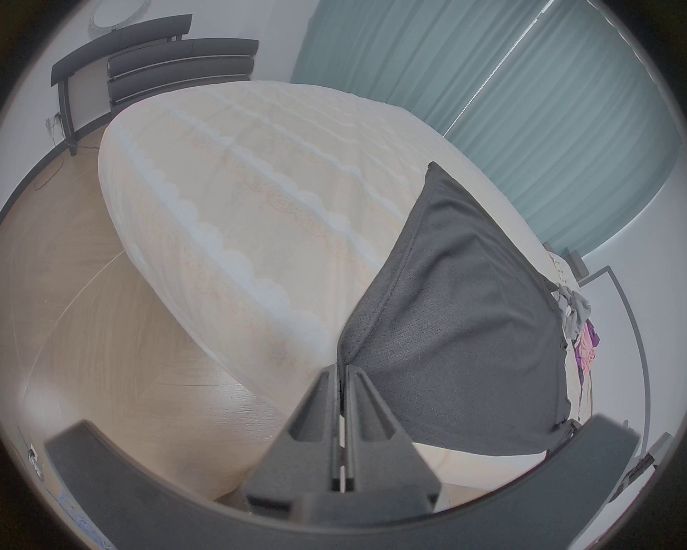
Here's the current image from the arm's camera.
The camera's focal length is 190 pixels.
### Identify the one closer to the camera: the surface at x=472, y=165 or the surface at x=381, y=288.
Should be the surface at x=381, y=288.

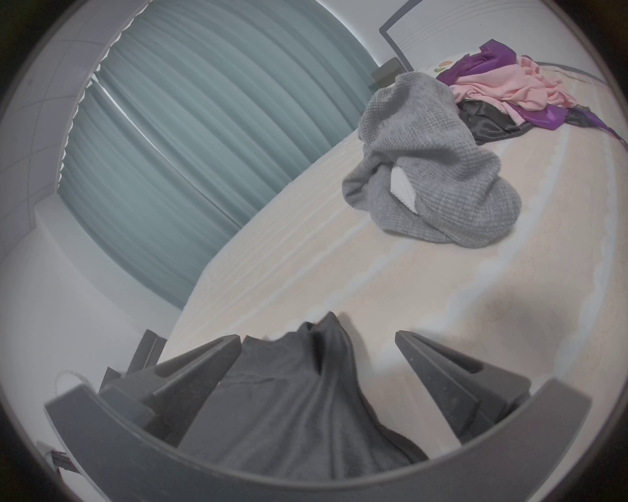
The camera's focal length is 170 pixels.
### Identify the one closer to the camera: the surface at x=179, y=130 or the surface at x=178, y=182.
Should be the surface at x=179, y=130.

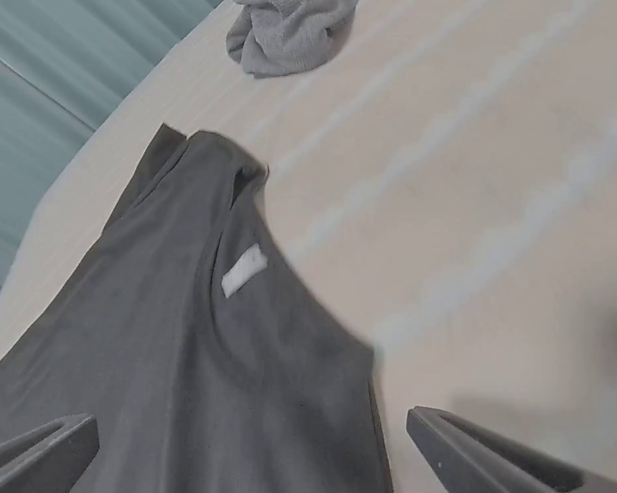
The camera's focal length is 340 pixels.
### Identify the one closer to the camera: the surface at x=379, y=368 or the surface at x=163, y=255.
Should be the surface at x=379, y=368.

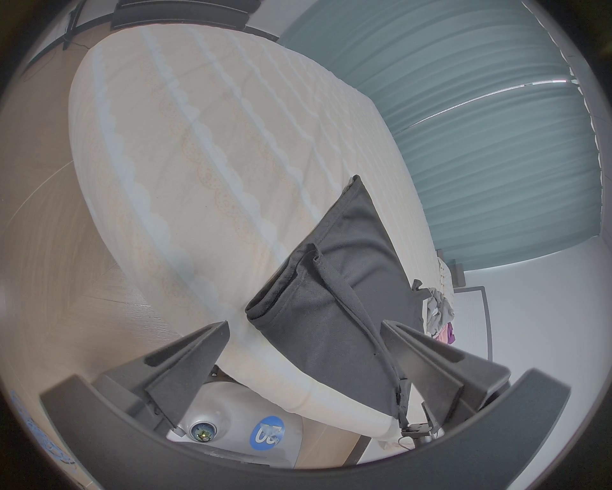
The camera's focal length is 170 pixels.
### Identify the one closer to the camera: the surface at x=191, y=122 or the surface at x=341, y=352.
Should be the surface at x=191, y=122.

